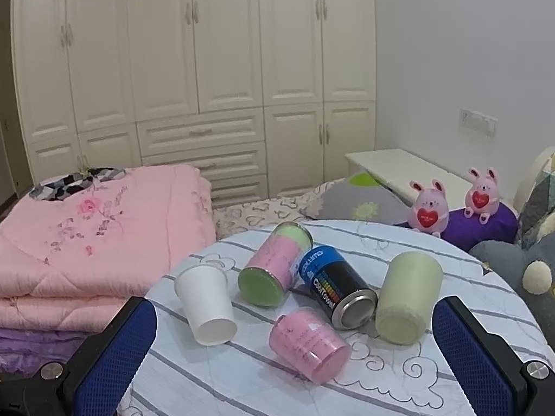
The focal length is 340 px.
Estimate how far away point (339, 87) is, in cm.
209.4
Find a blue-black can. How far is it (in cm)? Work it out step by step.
Location: (340, 290)
Endpoints: (316, 300), (357, 273)
Apparent span = sqrt((357 - 316)^2 + (300 - 273)^2) = 49 px
Actual span: about 6.0 cm
Distance = focal length * actual span / apparent span = 340 * 6.0 / 49 = 41.6 cm
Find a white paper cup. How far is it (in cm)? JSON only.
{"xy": [201, 287], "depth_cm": 38.3}
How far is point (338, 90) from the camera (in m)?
2.10
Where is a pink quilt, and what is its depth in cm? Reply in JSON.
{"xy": [59, 266], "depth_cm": 75.8}
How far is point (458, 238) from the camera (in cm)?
85.9
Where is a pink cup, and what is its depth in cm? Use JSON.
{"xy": [306, 341], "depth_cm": 31.3}
